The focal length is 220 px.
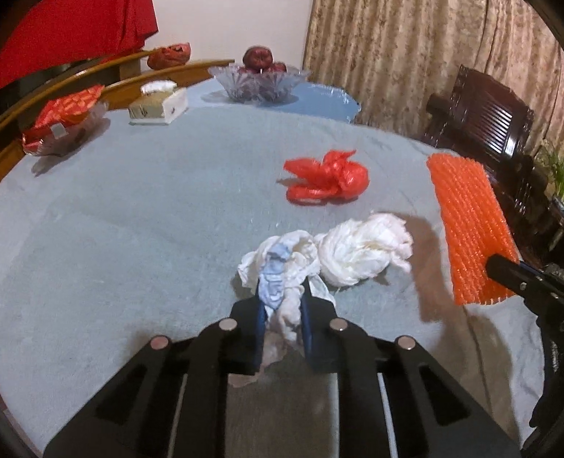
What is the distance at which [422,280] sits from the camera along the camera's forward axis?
16.8 centimetres

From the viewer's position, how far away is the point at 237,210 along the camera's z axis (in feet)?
0.69

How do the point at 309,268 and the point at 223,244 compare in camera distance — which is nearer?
the point at 309,268

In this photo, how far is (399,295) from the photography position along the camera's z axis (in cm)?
15.8

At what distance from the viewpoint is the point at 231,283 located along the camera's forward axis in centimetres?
15.7

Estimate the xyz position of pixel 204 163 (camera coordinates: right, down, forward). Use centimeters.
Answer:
(-9.8, -8.4, 26.6)

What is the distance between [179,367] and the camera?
6.2cm

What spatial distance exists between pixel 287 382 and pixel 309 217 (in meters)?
0.14

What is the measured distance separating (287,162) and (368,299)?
150 millimetres

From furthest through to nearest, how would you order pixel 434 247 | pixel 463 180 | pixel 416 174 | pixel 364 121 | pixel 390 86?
pixel 364 121 → pixel 390 86 → pixel 416 174 → pixel 434 247 → pixel 463 180

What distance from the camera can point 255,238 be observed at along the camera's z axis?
0.618ft

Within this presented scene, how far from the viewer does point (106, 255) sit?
0.16 meters

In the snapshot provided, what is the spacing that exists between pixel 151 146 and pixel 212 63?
1106mm

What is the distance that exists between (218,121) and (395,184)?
320 mm

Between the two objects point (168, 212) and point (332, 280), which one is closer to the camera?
point (332, 280)

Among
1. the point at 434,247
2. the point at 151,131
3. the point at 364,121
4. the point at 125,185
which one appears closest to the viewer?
the point at 434,247

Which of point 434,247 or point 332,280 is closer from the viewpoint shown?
point 332,280

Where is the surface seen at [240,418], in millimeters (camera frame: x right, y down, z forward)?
(-24, 109, 93)

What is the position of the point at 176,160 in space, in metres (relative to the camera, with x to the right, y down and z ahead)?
(-0.144, -0.093, 0.271)

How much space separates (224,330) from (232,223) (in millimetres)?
134

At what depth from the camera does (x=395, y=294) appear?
0.519ft

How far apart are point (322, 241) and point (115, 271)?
0.17 meters

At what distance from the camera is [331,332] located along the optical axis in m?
0.07
